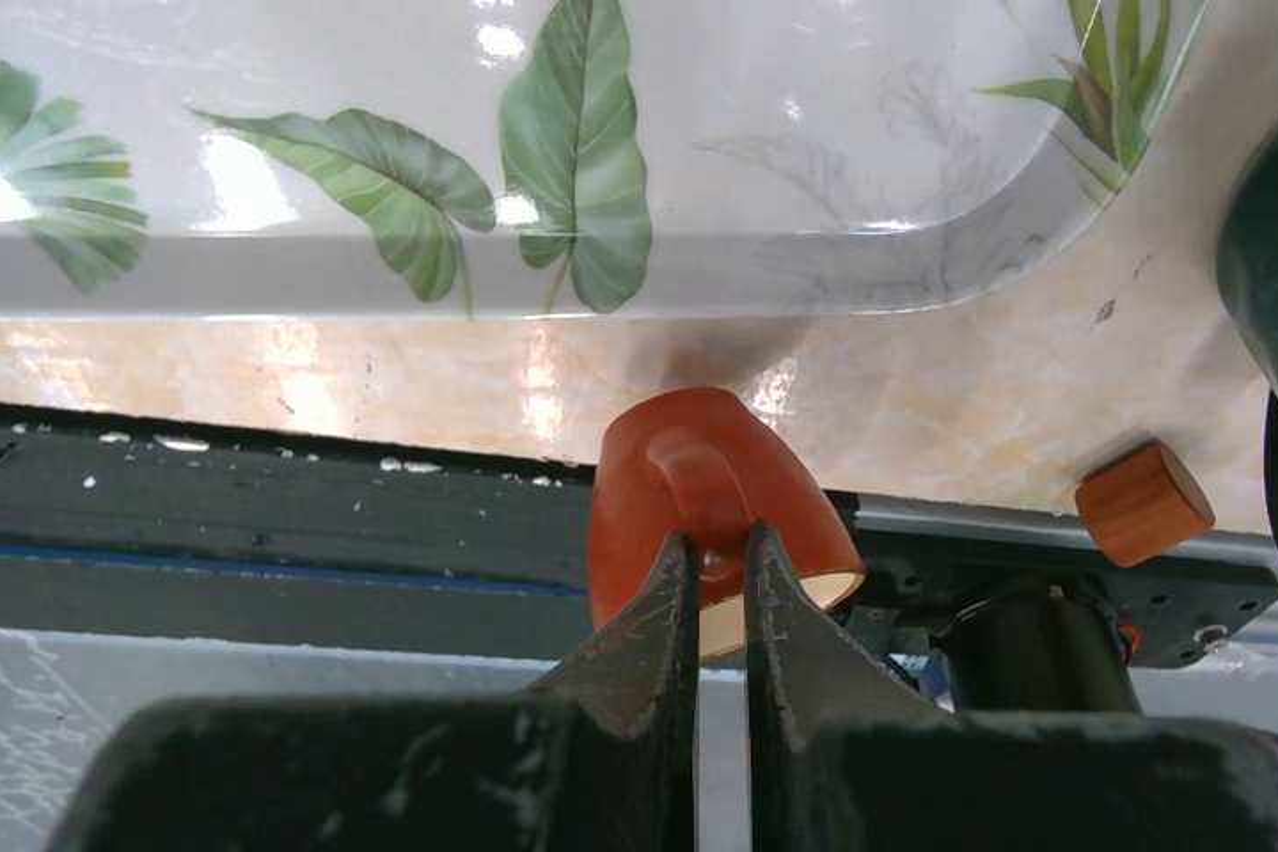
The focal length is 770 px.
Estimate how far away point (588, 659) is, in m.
0.083
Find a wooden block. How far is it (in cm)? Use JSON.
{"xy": [1143, 504], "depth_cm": 23.0}
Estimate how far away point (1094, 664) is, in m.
0.253
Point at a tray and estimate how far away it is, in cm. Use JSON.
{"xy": [281, 158], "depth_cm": 15.5}
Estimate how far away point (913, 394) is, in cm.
22.2
